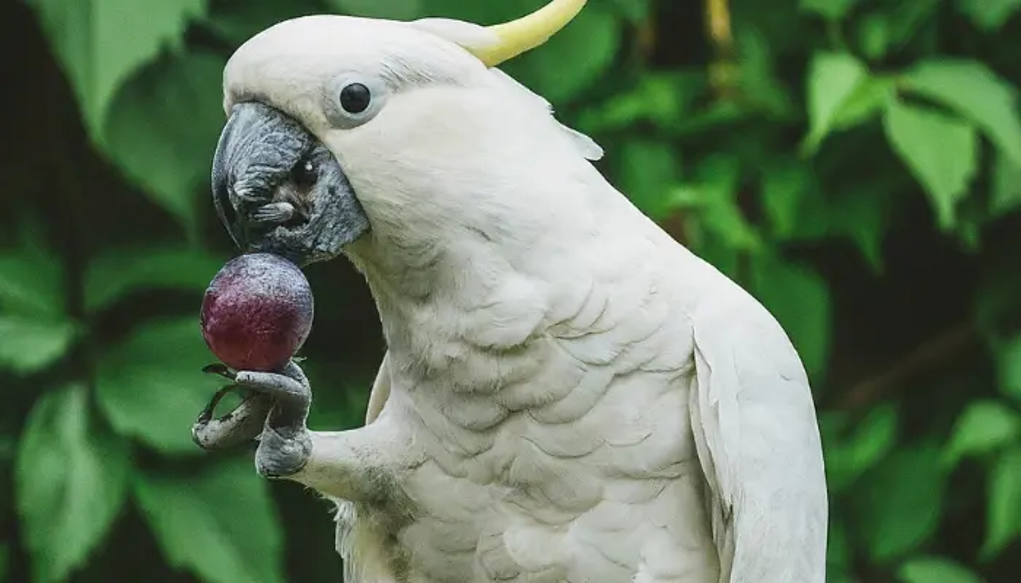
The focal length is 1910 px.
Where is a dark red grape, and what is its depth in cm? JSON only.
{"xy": [257, 312], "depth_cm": 45.6}
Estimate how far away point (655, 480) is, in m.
0.502
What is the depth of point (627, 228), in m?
0.506
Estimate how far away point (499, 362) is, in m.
0.491
